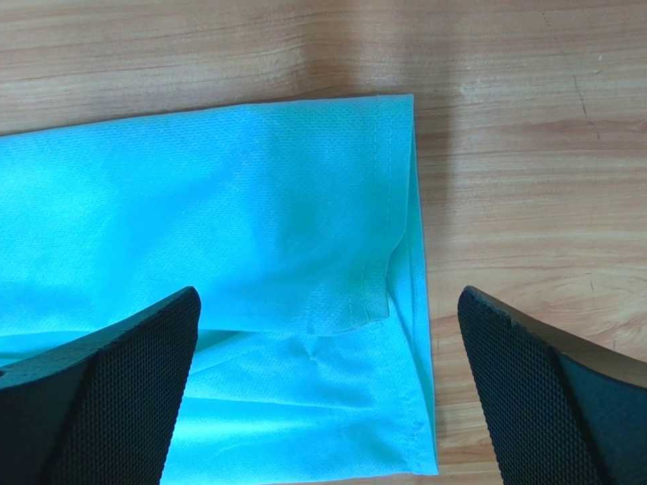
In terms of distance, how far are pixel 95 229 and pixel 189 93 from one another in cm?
8.0

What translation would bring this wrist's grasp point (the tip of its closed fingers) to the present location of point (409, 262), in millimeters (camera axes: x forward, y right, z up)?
(52, 37, 7)

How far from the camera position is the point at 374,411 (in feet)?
0.774

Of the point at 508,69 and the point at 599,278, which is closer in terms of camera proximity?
the point at 508,69

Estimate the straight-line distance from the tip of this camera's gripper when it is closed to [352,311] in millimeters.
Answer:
55

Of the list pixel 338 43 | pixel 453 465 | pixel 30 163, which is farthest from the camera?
pixel 453 465

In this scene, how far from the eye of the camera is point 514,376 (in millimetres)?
102

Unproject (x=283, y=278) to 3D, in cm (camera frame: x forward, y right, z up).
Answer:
(20.2, -1.8, -1.7)

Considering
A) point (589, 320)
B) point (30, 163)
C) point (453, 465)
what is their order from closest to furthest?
1. point (30, 163)
2. point (589, 320)
3. point (453, 465)

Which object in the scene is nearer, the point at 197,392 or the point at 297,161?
the point at 297,161

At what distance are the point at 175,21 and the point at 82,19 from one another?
0.121ft

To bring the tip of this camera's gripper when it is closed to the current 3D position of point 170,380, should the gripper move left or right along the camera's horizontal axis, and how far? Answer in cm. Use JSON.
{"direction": "left", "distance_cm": 4.5}

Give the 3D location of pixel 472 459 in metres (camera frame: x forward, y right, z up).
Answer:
(0.262, 0.091, -0.132)

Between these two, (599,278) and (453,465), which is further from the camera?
(453,465)

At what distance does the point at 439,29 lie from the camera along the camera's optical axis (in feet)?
0.546

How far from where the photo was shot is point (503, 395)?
0.357 ft

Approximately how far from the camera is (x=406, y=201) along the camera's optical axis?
18.6 centimetres

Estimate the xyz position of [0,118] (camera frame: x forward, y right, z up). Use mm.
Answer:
(188, -139, 53)

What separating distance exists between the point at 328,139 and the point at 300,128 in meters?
0.012

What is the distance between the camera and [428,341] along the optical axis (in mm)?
223

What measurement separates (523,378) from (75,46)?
7.79 inches

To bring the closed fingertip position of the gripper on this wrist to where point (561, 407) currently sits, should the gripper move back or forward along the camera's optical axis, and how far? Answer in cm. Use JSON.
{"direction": "back", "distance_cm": 6.8}

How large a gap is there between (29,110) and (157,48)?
64mm

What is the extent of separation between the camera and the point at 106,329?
0.103 m

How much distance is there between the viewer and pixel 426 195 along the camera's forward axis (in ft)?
0.638

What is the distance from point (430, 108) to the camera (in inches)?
7.04

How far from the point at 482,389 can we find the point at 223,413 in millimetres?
159
